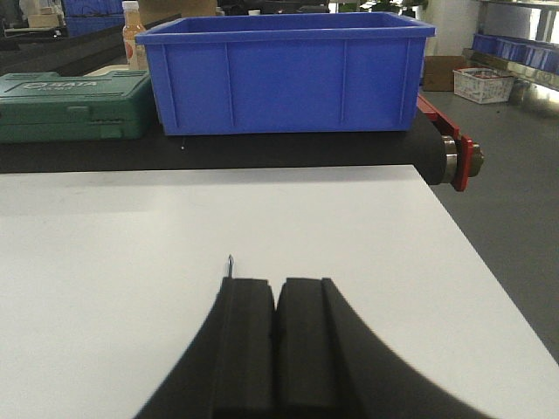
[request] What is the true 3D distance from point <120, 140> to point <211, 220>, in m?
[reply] 0.298 meters
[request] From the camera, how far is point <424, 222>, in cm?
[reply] 55.8 centimeters
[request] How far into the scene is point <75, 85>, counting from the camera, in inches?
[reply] 32.8 inches
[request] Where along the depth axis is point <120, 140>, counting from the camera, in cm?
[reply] 76.8 centimeters
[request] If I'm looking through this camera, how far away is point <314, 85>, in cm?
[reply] 72.0 centimeters
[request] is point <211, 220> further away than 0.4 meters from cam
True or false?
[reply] true
